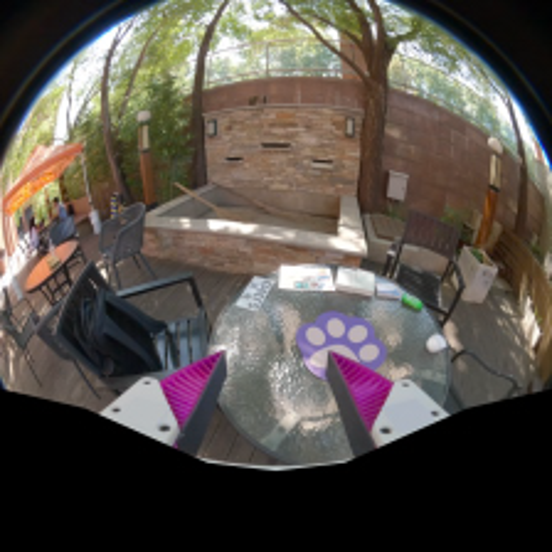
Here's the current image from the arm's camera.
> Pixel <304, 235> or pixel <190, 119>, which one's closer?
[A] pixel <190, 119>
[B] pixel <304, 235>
B
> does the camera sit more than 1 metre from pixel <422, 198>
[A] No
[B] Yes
B
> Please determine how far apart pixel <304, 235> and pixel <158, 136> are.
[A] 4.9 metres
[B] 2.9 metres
B
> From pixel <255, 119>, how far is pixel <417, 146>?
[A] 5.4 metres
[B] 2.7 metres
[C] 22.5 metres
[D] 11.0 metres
B
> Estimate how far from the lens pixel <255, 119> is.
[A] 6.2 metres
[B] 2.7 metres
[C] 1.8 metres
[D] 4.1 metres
B
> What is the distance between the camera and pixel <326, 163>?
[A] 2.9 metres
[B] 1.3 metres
A
